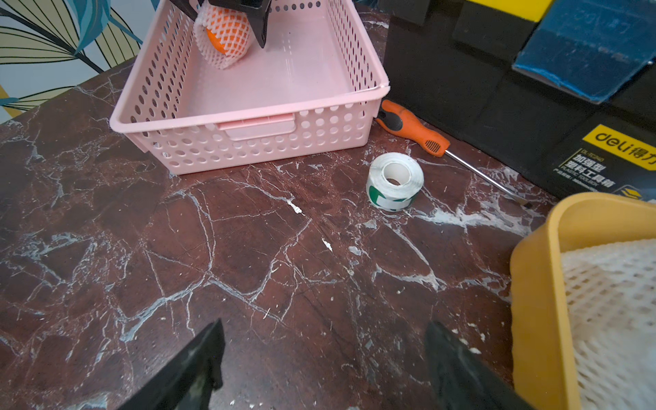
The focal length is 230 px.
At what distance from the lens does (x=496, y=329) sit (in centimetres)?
19.1

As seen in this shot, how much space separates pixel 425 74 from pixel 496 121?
88mm

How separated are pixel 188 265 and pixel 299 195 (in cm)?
12.8

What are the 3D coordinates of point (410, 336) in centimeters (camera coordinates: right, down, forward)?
(7.3, 10.4, 19.1)

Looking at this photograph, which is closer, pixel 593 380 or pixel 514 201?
pixel 593 380

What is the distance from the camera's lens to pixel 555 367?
130 mm

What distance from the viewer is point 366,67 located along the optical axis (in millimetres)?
256

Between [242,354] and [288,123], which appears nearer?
[242,354]

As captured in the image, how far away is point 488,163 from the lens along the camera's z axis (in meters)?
0.270

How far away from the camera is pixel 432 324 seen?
0.295ft

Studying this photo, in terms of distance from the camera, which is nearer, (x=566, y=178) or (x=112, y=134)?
(x=566, y=178)

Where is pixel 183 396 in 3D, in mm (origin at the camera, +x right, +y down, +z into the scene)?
(-43, 56, 71)

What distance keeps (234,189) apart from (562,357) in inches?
11.34

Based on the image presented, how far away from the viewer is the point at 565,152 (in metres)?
0.211

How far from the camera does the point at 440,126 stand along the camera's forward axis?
11.41 inches

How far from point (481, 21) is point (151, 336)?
369mm

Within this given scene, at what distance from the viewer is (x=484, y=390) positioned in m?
0.061

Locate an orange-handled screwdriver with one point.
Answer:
(412, 127)
